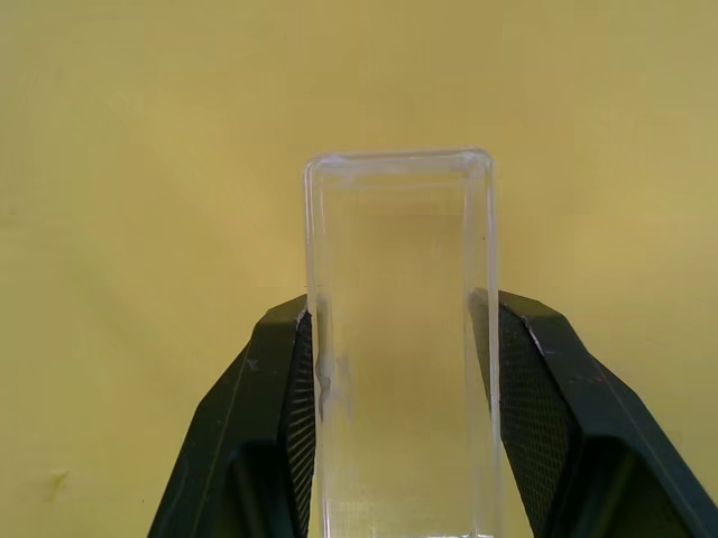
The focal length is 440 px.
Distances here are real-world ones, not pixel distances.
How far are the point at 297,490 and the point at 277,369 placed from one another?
0.062 feet

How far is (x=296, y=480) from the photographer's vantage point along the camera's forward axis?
0.067 metres

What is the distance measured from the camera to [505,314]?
7.9cm

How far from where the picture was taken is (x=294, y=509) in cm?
6.6

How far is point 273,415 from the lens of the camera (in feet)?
0.202

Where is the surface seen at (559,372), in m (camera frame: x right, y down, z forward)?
(0.029, 0.016, 0.064)

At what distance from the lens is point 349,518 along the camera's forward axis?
93mm

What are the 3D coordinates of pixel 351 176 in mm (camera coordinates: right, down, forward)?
(-2, -18, 92)

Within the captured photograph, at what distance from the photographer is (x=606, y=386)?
6.3 cm

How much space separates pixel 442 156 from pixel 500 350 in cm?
4.1

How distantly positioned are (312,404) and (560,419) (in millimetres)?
41

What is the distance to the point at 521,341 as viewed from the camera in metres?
0.073

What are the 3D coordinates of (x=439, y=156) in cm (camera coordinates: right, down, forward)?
(1.7, -2.3, 9.2)

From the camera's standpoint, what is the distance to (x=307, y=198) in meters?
0.095

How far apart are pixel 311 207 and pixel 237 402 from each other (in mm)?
44

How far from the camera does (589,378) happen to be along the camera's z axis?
6.4cm
